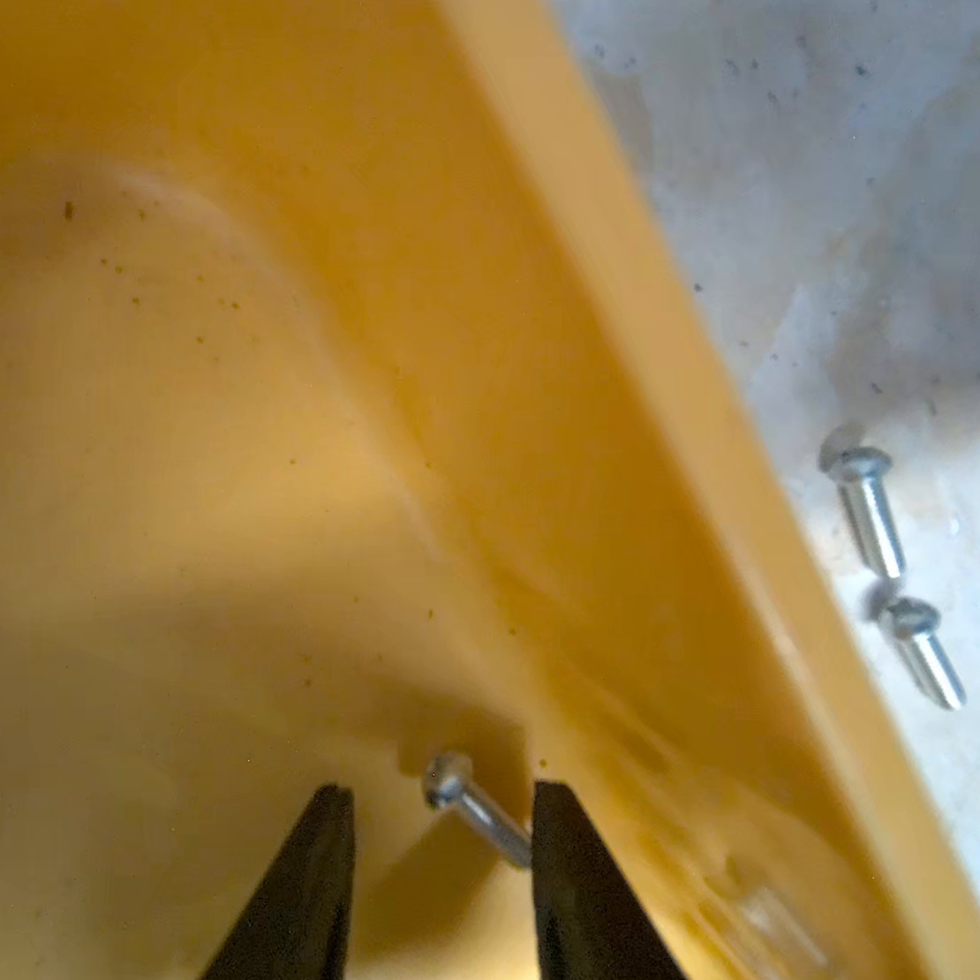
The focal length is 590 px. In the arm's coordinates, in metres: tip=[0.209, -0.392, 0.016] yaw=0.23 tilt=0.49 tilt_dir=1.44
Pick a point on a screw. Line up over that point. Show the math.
Screw: pixel (448, 780)
Going straight down, the gripper lands at: (467, 807)
Gap right in the image ≈ -0.004 m
Gap up in the image ≈ 0.005 m
Image right, in the arm's axes = (cos(yaw), sin(yaw)) = (cos(0.23), sin(0.23)) = (0.974, 0.228)
Image up, in the arm's axes = (-sin(yaw), cos(yaw)) = (-0.228, 0.974)
Move = gap right · image right + gap up · image up = -0.004 · (0.974, 0.228) + 0.005 · (-0.228, 0.974) = (-0.005, 0.004) m
Target = tip + move = (0.209, -0.392) + (-0.005, 0.004) = (0.204, -0.388) m
Length of the move = √((-0.005)² + 0.004²) = 0.006 m
Lined up to begin with (within 0.02 m)? 0.006 < 0.02, so yes
